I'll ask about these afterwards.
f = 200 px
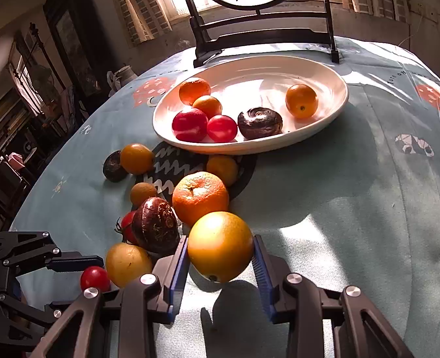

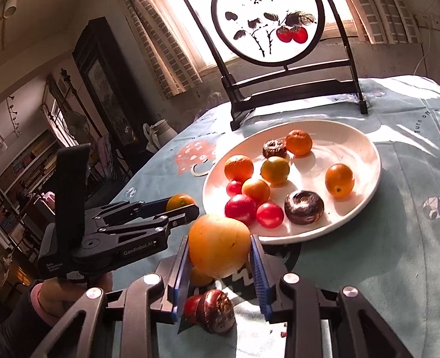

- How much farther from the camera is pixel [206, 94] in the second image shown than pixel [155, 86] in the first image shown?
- 87.1 centimetres
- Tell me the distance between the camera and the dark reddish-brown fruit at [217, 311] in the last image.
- 14.3 centimetres
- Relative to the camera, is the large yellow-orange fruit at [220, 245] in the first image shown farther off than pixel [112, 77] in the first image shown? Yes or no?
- No
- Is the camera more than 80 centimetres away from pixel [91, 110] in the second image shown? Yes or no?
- Yes
